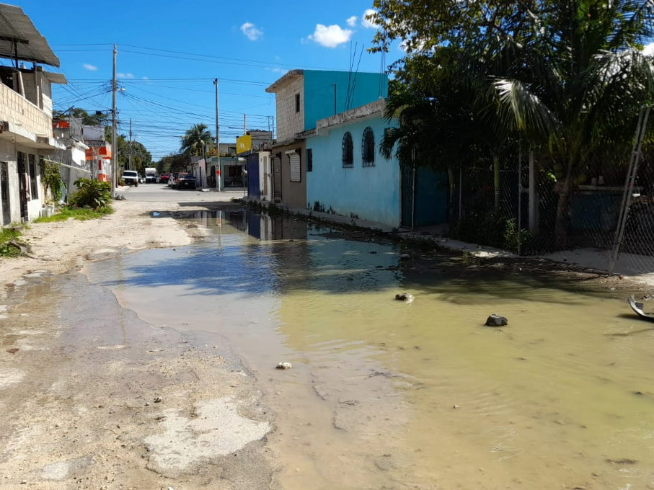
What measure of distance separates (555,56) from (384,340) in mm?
6824

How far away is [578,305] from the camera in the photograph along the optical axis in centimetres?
722

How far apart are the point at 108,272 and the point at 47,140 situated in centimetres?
1040

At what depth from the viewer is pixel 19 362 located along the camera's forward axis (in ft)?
17.4

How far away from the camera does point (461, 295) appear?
8020 millimetres

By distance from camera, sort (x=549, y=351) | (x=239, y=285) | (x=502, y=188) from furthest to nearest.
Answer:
(x=502, y=188)
(x=239, y=285)
(x=549, y=351)

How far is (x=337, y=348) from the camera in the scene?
5.71 meters

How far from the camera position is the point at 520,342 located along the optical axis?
18.8 feet

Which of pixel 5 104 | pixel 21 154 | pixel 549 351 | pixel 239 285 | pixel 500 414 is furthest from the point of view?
pixel 21 154

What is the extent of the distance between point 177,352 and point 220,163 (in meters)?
54.1

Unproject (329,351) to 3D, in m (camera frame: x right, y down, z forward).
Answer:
(0.03, 1.02, 5.63)

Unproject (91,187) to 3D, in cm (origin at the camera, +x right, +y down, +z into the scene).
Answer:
(-1008, -246, 2533)

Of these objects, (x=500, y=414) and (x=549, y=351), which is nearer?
(x=500, y=414)

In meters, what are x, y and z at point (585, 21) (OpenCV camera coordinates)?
(4.37, -3.78, 9.89)

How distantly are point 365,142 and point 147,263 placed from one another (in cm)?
954

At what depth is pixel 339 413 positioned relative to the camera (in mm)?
4152

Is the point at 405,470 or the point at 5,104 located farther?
the point at 5,104

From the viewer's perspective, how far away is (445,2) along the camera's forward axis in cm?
1261

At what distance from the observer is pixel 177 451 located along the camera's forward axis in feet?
11.6

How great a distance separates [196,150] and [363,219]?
209 feet

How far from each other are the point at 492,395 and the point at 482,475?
1.24 metres

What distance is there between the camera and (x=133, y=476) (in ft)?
10.6

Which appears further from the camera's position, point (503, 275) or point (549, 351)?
point (503, 275)
